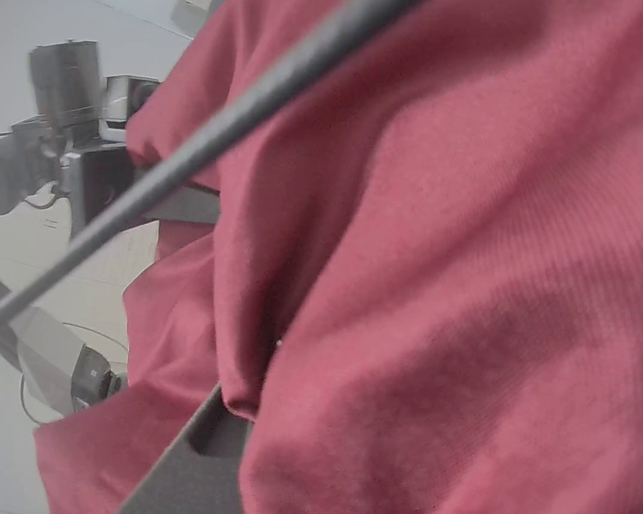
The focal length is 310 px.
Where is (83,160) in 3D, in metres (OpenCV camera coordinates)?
(-0.121, -0.043, 0.125)

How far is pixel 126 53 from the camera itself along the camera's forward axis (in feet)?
7.211

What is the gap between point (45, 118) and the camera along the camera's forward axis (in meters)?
0.160

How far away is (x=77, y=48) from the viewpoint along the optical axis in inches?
5.59

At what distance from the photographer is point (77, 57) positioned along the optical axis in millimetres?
146

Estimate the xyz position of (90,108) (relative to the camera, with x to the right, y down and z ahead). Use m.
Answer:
(-0.167, -0.099, 0.170)

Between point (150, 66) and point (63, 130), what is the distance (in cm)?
312.8

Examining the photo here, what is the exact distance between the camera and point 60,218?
1.923m

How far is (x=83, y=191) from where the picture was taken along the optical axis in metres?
0.129

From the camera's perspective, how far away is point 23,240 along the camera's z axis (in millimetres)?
1788

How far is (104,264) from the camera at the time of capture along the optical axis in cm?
230.6

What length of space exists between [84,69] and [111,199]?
4.47 inches

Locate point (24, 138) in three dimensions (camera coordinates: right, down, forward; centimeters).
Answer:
(-23.0, -7.9, 16.6)

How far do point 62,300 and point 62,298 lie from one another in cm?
2.1

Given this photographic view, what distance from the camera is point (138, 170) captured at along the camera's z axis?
0.148 m
